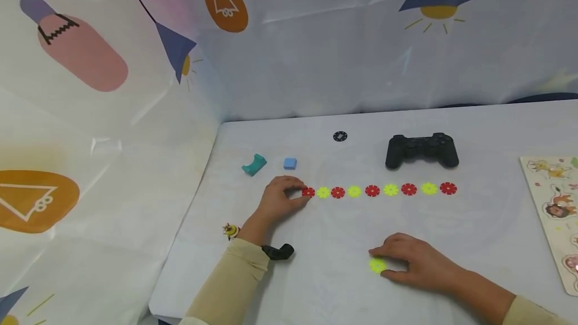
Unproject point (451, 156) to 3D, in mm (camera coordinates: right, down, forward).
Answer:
(363, -15, 558)

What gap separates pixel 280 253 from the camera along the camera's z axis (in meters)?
0.513

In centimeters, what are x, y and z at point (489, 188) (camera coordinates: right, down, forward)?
(41.8, 6.1, 51.3)

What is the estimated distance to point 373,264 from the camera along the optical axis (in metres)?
0.486

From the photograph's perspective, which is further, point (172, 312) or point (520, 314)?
point (172, 312)

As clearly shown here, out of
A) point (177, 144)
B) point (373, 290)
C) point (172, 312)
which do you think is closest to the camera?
point (373, 290)

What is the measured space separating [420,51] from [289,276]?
61.5 cm

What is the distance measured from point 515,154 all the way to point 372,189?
0.321m

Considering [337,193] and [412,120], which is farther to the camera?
[412,120]

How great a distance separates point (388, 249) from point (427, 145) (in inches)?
11.06

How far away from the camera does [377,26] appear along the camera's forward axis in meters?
0.542

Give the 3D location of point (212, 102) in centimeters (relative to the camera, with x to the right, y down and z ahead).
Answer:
(-22.0, -19.2, 76.5)

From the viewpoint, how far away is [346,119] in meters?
0.747

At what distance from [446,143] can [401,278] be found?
34.0 centimetres

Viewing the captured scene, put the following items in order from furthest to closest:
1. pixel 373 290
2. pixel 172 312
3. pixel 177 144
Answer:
pixel 177 144, pixel 172 312, pixel 373 290

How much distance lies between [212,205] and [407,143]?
0.515 m

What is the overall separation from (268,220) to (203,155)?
1.060 ft

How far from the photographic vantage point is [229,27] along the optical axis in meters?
0.587

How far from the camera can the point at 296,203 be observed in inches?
22.91

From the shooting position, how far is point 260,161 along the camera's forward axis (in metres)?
0.705

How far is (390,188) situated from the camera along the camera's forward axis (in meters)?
0.577

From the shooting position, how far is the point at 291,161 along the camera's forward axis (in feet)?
2.247

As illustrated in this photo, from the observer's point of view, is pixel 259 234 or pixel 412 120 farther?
pixel 412 120
